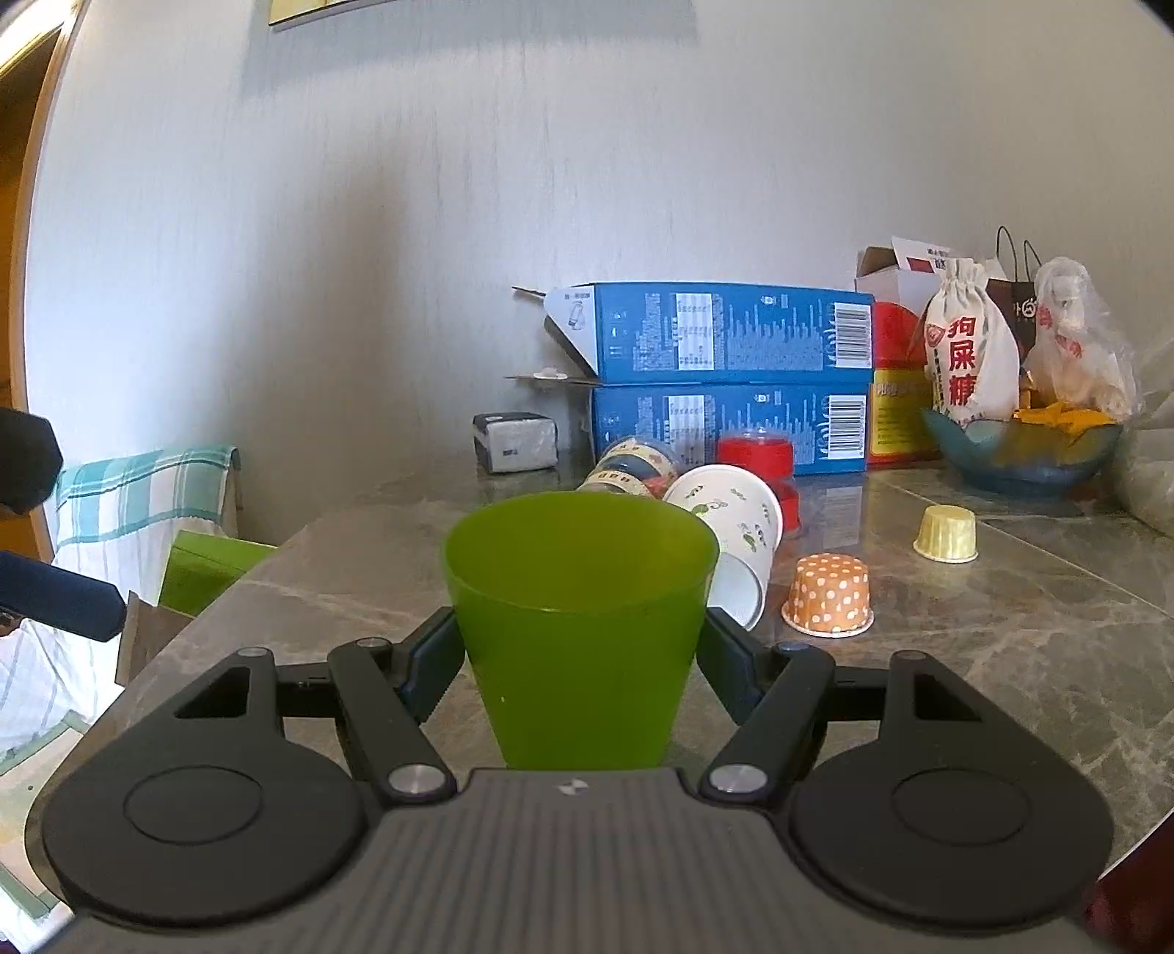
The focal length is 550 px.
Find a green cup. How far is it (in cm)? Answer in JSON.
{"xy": [577, 624], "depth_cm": 10.3}
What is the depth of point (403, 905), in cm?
3.7
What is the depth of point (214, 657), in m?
0.235
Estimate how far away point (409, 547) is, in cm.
40.3
